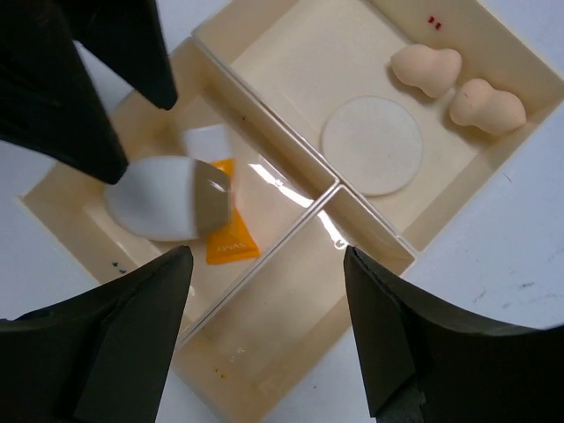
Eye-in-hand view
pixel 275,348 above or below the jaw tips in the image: Below
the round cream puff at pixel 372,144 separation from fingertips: 18.4 centimeters
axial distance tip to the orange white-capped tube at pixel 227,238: 7.7 centimeters
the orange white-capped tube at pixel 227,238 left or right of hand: Left
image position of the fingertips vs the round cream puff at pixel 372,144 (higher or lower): Lower
